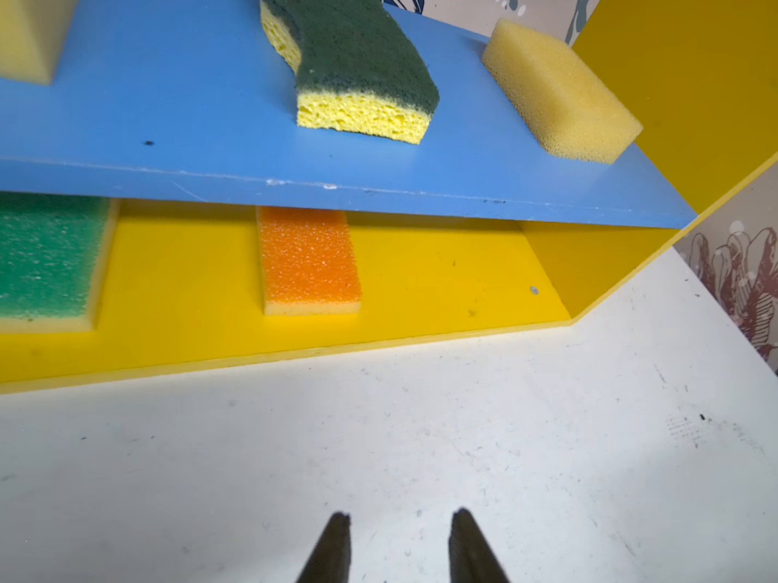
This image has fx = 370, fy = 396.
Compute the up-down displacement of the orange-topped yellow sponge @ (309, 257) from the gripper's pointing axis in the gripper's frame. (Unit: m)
0.002 m up relative to the gripper axis.
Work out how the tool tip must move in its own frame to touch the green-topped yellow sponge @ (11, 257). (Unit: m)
Go 0.208 m left, 0.025 m up and 0.132 m forward.
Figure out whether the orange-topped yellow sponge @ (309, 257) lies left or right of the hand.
Looks like left.
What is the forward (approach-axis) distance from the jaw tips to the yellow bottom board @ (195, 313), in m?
0.155 m or so.
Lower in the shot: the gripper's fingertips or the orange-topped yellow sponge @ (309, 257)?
The gripper's fingertips are lower in the shot.
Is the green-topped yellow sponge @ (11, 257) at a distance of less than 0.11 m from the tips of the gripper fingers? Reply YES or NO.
NO
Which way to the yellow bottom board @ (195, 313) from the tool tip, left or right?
That's left.
